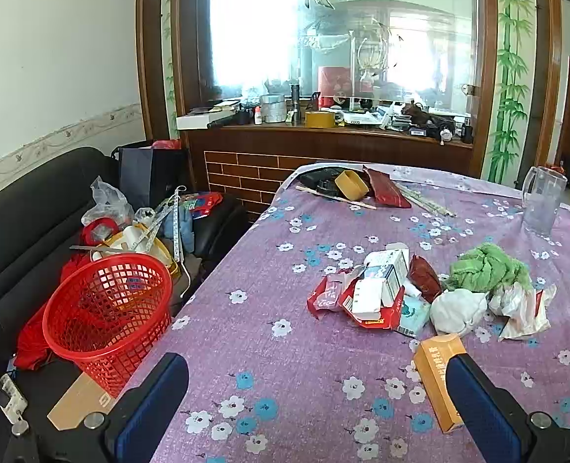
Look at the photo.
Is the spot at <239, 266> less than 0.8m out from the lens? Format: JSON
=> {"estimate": true}
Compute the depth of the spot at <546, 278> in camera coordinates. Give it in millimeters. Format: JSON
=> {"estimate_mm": 377}
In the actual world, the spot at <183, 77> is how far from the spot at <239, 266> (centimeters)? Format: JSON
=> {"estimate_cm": 114.9}
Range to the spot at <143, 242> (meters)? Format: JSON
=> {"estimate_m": 0.938}
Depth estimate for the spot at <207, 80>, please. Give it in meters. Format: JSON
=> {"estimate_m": 1.325}
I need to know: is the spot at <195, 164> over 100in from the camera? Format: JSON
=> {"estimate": false}
